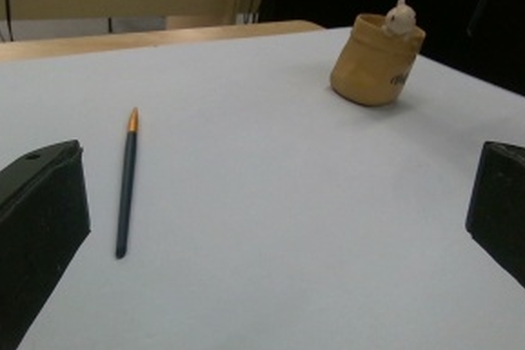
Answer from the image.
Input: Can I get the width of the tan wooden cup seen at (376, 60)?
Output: 7 cm
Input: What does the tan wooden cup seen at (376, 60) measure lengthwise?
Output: 10 cm
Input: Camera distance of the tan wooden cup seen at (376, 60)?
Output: 39 cm
